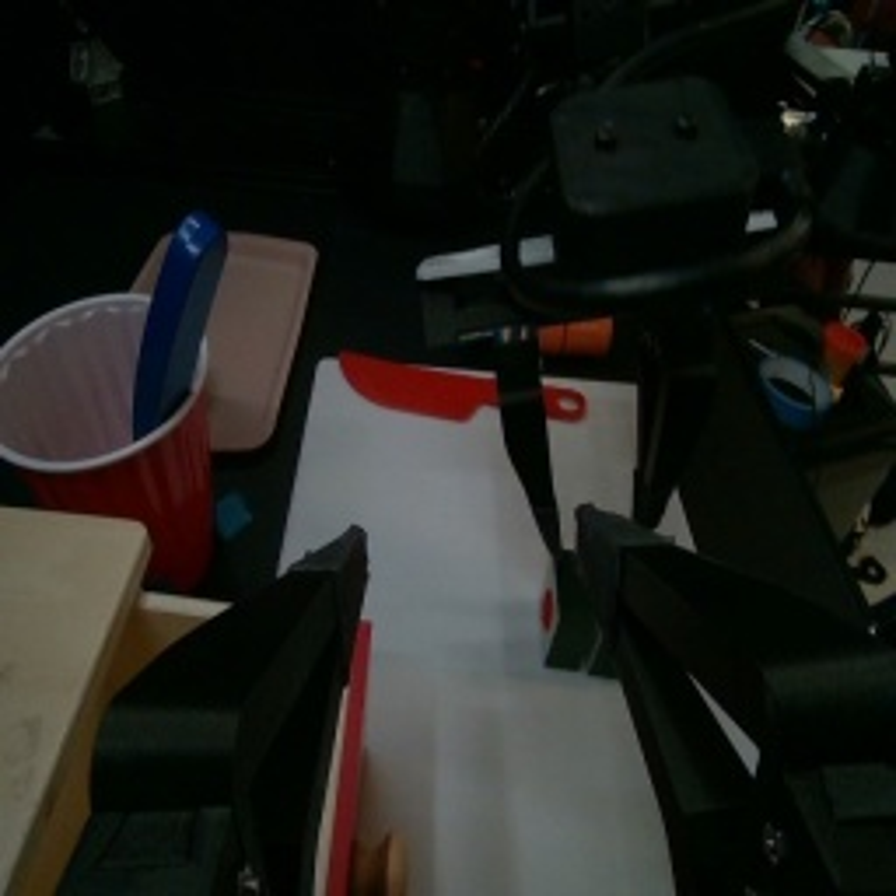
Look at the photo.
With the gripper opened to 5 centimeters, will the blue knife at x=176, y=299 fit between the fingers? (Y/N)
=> Y
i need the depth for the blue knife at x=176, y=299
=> The camera is 20.2 centimeters from the blue knife at x=176, y=299.
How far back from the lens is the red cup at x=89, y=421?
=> Approximately 29.0 centimeters.
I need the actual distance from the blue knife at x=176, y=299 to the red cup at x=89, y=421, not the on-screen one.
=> Approximately 13.1 centimeters.
